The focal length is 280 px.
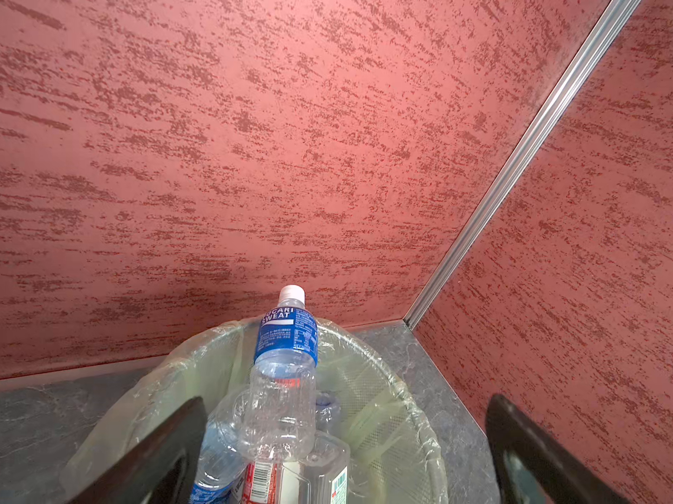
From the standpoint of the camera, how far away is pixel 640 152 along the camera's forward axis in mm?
517

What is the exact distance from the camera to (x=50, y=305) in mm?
411

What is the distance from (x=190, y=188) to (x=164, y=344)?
0.314m

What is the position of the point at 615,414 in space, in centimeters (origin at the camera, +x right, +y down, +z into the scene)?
(54.8, 29.9, 53.9)

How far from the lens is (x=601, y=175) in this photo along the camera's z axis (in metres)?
0.564

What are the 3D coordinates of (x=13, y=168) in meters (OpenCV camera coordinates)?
(-0.336, -0.082, 0.305)

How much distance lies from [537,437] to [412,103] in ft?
1.573

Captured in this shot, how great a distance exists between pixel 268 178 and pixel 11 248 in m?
0.312

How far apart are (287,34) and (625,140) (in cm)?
65.5

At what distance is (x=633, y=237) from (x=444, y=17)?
1.701 ft

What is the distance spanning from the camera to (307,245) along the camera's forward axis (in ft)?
1.807

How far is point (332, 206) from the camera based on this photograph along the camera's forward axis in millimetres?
517

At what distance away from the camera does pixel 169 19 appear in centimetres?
28.3

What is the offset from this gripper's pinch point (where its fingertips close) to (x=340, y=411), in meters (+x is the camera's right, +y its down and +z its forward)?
(0.003, 0.143, 0.274)

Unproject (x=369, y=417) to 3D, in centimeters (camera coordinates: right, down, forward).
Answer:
(4.0, 19.0, 34.8)

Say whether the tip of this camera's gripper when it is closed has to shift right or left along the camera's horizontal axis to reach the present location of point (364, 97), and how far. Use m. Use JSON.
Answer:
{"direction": "right", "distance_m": 0.039}

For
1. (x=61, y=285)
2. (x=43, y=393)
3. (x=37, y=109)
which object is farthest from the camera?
(x=43, y=393)

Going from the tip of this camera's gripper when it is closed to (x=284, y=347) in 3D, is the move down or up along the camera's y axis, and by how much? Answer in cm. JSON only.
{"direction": "down", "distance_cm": 2.3}

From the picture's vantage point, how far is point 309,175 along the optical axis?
0.456 meters

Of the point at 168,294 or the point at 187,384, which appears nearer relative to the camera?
the point at 187,384

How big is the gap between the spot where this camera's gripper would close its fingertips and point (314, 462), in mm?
229

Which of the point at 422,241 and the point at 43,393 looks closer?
the point at 43,393

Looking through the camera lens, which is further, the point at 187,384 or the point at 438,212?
the point at 438,212

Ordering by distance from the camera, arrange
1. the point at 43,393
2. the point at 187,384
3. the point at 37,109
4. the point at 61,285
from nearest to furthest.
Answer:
the point at 187,384 < the point at 37,109 < the point at 61,285 < the point at 43,393

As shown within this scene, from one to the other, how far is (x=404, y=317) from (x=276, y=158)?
70.7cm

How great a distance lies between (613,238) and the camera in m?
0.547

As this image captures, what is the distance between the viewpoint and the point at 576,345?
23.28 inches
